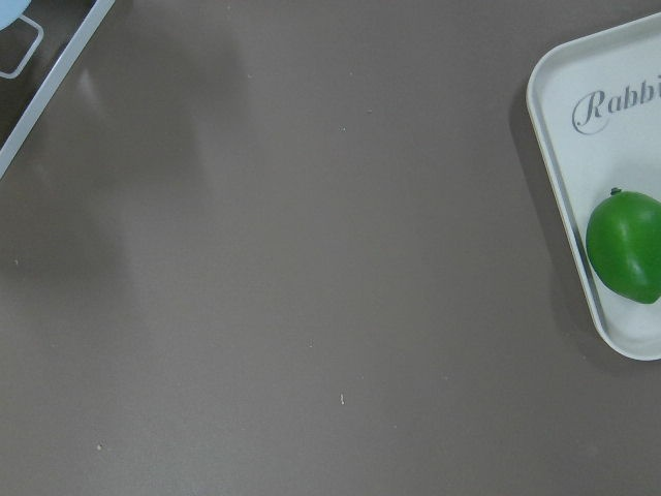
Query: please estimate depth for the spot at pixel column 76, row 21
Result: 13.7 in
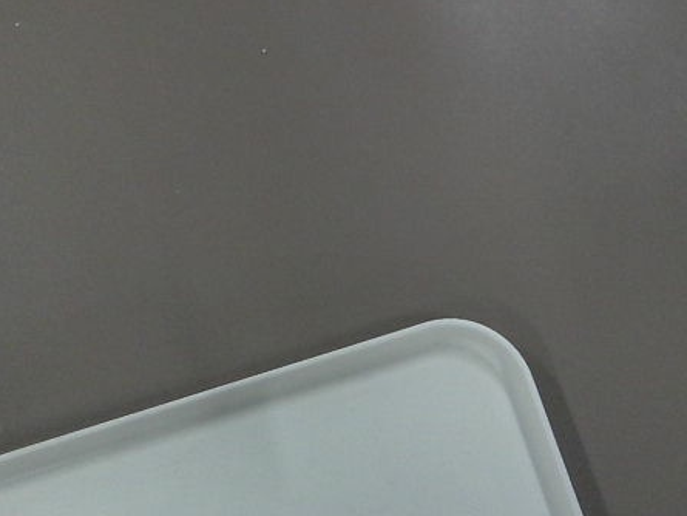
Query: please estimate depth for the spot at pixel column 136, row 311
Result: 12.7 in
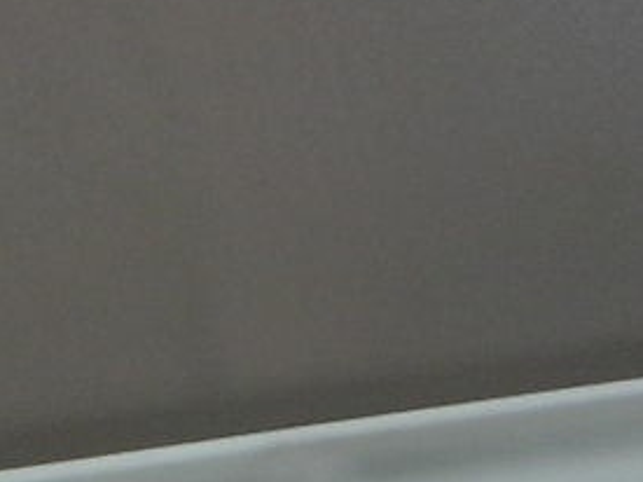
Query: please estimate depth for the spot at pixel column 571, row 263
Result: 8.5 in
